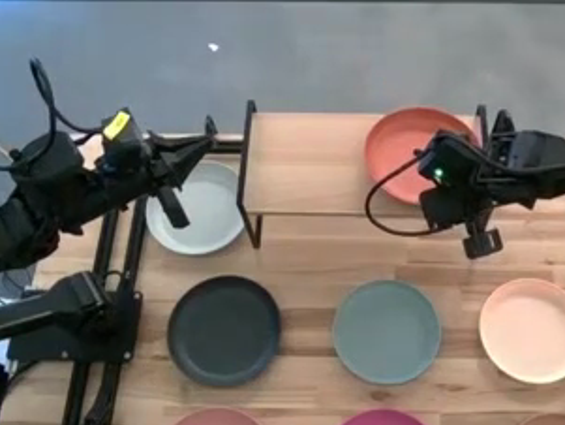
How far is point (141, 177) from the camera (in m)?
0.744
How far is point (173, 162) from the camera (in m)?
0.760
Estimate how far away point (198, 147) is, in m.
0.787
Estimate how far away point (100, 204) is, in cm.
74.4
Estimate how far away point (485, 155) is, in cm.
75.0
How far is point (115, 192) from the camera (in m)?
0.747
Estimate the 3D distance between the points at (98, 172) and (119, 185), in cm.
3.4
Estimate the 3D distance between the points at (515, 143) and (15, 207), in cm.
60.9
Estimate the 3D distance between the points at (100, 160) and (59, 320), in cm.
29.2
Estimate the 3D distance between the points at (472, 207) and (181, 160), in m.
0.392
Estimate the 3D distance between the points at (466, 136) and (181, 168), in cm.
40.6
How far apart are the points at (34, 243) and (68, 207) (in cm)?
5.7
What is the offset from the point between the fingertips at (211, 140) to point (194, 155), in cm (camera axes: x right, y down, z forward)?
-1.8, 2.3, -1.6
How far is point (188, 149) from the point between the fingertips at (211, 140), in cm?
3.6
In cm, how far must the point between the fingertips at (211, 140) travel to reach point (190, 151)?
3.6
